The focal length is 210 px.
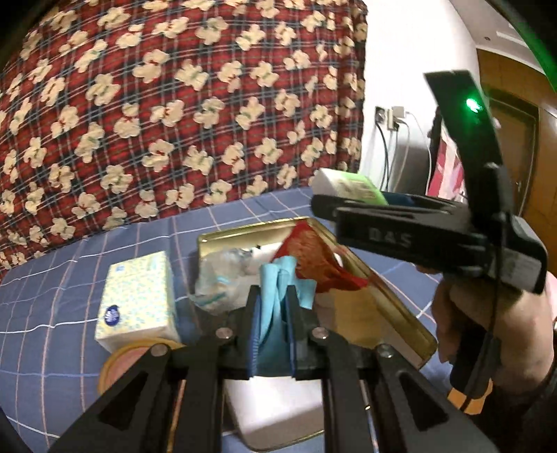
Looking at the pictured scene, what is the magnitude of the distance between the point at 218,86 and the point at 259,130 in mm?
157

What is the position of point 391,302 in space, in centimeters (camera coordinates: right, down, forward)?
(13.5, 7.2, 20.6)

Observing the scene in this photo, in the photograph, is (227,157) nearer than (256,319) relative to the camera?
No

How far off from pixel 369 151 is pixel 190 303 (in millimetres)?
777

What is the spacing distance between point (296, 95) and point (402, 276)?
49.1 centimetres

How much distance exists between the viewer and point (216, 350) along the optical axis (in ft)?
0.213

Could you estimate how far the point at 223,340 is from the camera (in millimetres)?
71

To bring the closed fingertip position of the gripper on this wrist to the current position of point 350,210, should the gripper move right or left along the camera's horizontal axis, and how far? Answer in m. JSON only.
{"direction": "right", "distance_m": 0.040}

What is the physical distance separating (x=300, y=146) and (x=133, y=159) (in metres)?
0.437

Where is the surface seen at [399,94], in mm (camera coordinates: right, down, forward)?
(532, -601, 617)

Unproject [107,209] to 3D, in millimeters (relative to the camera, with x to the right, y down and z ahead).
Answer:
(-382, -66, 380)

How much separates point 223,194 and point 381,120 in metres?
0.669

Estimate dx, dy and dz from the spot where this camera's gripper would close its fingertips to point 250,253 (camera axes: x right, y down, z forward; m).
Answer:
(-0.026, -0.017, 0.122)

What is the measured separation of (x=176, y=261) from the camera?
332 mm

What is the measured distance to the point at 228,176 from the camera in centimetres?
51.7

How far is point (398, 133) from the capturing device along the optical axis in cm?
69.6

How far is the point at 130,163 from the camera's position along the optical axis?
1.189 ft

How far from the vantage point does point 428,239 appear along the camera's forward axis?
0.073 m

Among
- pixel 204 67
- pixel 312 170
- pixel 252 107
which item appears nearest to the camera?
pixel 204 67

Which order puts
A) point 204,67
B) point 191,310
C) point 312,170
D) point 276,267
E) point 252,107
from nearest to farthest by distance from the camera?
1. point 276,267
2. point 191,310
3. point 204,67
4. point 252,107
5. point 312,170

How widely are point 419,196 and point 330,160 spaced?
53.0 centimetres

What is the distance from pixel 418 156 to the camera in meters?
0.736

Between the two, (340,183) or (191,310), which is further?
(191,310)

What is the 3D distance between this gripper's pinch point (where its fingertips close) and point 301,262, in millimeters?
96

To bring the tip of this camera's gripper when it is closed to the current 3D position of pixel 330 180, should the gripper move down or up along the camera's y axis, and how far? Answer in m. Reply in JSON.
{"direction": "up", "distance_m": 0.080}

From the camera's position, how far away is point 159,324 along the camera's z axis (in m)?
0.172
